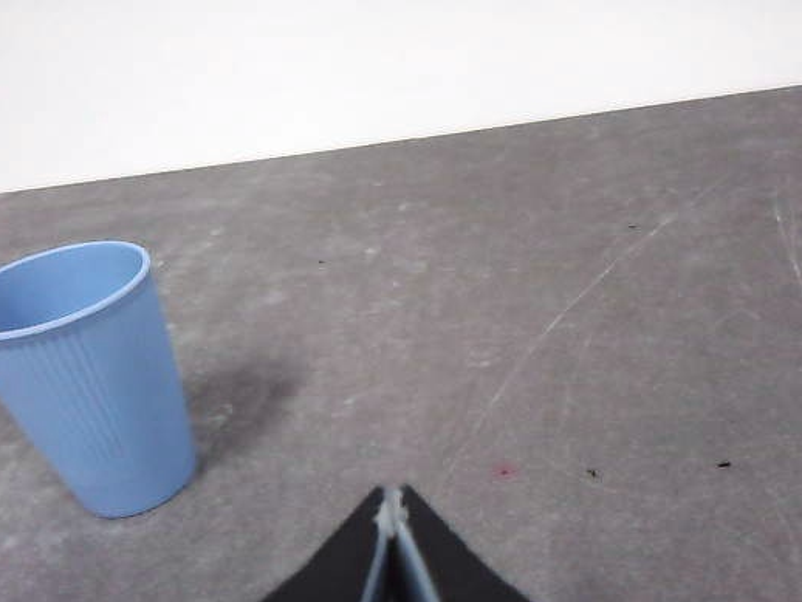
What's the span of the cup along its longest direction?
A. 11.9 cm B. 6.1 cm C. 3.1 cm
A
Give me the depth of the cup.
A. 109.8 cm B. 25.4 cm C. 52.9 cm D. 12.3 cm
B
